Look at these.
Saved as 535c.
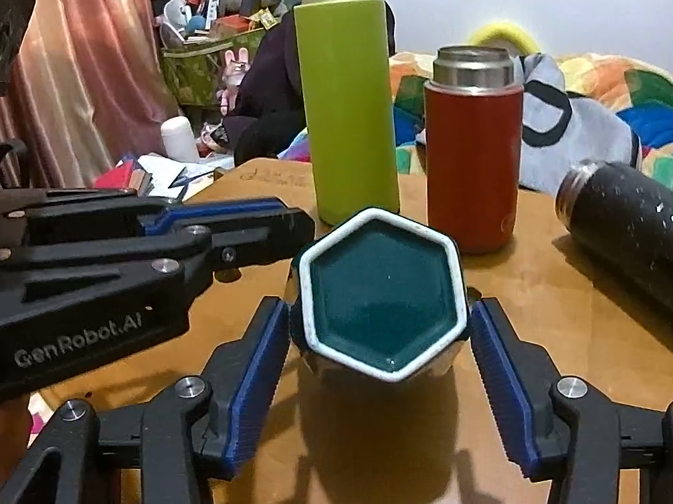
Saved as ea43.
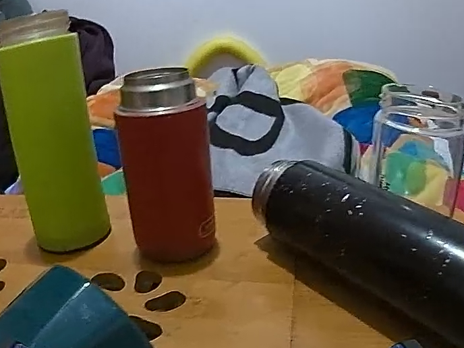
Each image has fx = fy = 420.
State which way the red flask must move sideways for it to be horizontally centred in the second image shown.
Right
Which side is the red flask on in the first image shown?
Right
